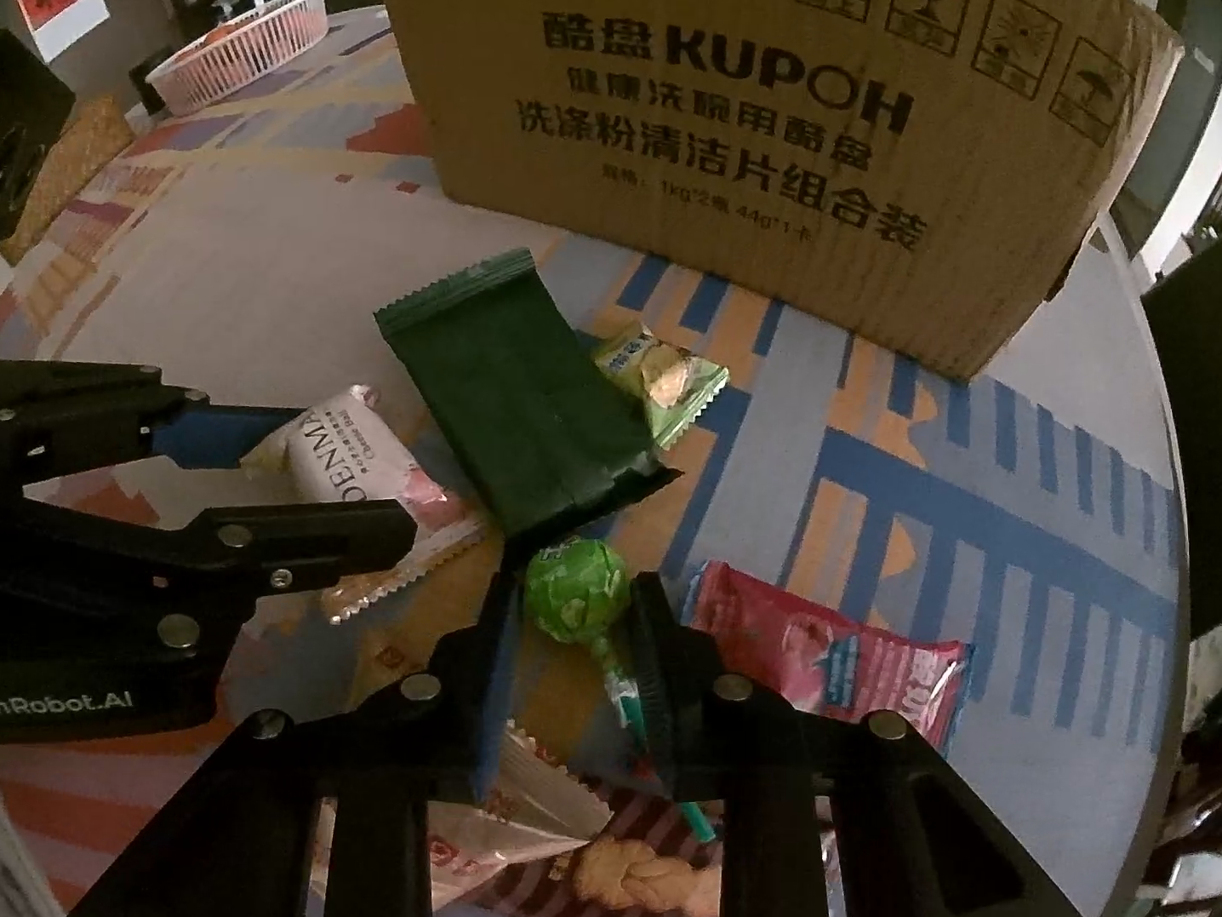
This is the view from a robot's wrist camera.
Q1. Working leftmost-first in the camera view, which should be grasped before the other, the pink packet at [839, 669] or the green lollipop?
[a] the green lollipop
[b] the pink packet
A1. a

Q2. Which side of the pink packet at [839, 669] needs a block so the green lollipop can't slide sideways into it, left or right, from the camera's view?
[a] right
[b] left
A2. b

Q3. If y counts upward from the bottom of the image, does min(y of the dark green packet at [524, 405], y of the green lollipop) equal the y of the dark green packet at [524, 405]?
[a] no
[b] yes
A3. a

